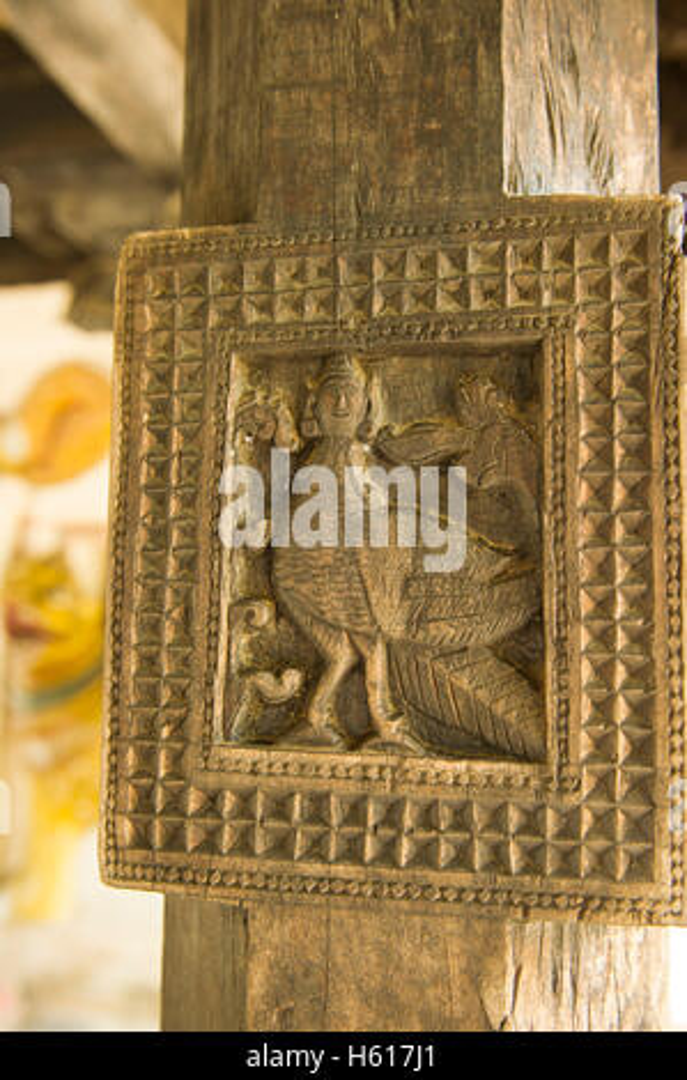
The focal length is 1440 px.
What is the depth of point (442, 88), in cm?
69.5
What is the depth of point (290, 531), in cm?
69.9
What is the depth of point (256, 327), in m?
0.703
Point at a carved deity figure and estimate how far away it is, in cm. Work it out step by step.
Position in the image: (414, 610)
Edge pixels: (354, 357), (442, 747)
Size in the image = √((442 − 354)² + (747 − 357)²) = 400 px
Physical size ≈ 19.0 cm
Depth = focal length × physical size / size in the image = 1440 × 19.0 / 400 = 68.4 cm
